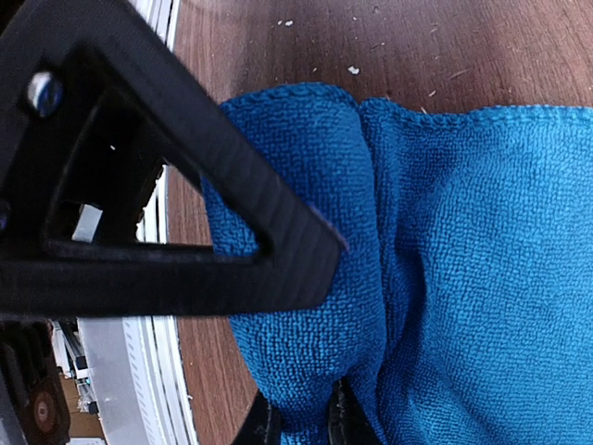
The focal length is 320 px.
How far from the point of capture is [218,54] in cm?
16.8

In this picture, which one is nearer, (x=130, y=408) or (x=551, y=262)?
(x=551, y=262)

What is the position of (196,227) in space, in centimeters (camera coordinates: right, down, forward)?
(-6.1, 0.4, 17.7)

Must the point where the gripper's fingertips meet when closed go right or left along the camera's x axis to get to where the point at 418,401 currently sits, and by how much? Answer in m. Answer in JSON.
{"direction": "right", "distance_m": 0.035}

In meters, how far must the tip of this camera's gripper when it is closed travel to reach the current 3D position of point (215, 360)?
0.097

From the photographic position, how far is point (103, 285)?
0.043 m

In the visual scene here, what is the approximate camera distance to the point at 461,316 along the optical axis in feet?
0.237

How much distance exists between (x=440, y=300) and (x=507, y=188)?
0.112 ft

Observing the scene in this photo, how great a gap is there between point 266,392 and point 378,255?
1.80 inches

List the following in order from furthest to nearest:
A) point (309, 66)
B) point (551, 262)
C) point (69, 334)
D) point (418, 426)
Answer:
point (69, 334), point (309, 66), point (418, 426), point (551, 262)

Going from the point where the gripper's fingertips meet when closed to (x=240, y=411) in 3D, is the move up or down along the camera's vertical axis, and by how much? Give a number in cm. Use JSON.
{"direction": "down", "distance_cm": 5.4}

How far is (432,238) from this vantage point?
3.09 inches

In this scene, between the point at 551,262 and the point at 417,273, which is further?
the point at 417,273

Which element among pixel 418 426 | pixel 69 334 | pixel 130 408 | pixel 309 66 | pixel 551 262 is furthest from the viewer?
pixel 69 334

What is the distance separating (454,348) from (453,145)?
0.056 m

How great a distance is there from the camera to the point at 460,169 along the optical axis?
77mm

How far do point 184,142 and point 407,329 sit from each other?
80 millimetres

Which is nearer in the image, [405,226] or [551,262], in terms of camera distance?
[551,262]

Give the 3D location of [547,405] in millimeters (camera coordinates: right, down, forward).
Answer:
(65, 49, 55)

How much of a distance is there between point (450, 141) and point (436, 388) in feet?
0.239

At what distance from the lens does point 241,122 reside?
0.220 ft

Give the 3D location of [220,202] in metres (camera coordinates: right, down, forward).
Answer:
(-0.018, -0.004, 0.067)

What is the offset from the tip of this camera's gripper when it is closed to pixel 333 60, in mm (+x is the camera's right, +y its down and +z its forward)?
(11, -118, 21)

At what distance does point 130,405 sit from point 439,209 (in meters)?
0.417

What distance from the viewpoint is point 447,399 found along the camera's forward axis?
0.077 meters

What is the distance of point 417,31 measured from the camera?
3.54 inches

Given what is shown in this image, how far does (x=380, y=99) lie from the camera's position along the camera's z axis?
0.307 ft
